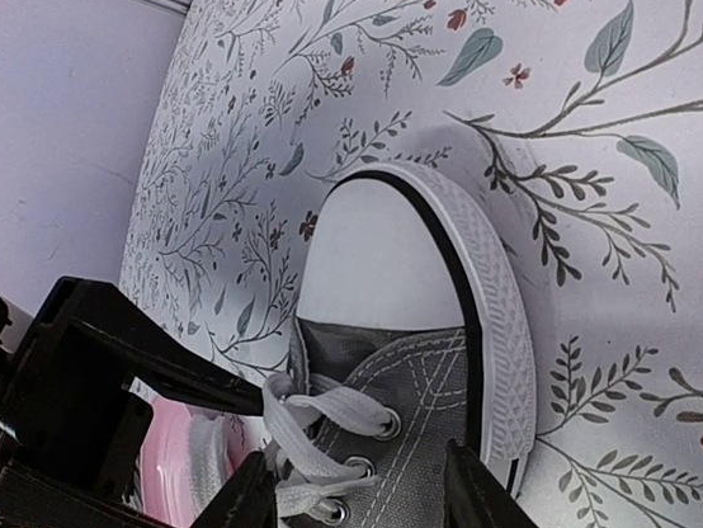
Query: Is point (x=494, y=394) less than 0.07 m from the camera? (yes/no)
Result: no
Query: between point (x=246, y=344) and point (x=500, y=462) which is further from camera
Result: point (x=246, y=344)
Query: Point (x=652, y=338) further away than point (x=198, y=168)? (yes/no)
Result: no
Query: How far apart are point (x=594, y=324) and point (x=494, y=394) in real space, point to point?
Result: 0.037 m
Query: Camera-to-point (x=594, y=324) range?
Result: 0.111 m
